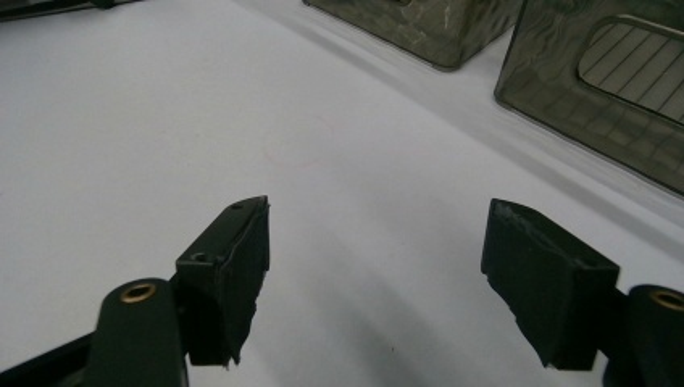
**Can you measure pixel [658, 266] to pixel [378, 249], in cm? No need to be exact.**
11

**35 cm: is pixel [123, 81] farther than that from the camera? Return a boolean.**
False

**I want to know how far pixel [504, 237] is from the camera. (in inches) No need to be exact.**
4

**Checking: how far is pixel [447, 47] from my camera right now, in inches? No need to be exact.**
8

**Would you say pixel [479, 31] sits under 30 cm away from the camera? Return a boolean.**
True

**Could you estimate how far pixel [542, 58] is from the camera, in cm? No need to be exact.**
17

